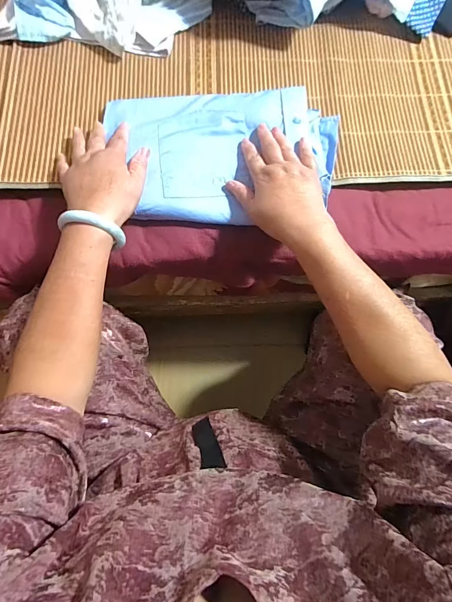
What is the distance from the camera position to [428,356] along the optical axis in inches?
13.84

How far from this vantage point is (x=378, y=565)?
0.786 feet

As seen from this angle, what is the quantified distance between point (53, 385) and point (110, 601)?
208 mm

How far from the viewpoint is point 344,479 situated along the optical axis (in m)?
0.427

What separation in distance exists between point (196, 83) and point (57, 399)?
1.581ft

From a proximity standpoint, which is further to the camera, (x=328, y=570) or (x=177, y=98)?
(x=177, y=98)

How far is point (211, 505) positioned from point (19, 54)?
0.663 meters

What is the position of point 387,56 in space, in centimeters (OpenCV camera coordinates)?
(26.2, -39.7, 55.8)

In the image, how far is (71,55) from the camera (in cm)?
52.9

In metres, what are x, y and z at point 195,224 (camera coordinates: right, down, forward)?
(-0.041, -0.105, 0.470)

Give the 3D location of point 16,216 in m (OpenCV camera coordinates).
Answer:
(-0.284, -0.115, 0.468)

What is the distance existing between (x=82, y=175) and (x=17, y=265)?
0.544 feet

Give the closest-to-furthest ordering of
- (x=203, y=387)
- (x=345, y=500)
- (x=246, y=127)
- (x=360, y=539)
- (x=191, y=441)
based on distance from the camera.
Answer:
(x=360, y=539), (x=345, y=500), (x=191, y=441), (x=246, y=127), (x=203, y=387)

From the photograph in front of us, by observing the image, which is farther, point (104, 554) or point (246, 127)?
point (246, 127)

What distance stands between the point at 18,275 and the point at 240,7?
1.769ft

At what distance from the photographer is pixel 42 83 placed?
1.691 ft

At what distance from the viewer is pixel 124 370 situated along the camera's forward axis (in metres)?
0.480

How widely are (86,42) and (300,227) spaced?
45.5 centimetres

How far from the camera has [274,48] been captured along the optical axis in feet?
1.800

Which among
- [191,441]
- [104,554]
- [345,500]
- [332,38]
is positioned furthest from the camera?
[332,38]

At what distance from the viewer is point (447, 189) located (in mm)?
494

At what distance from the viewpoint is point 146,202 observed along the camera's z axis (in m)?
0.445

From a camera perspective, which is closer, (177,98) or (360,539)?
(360,539)
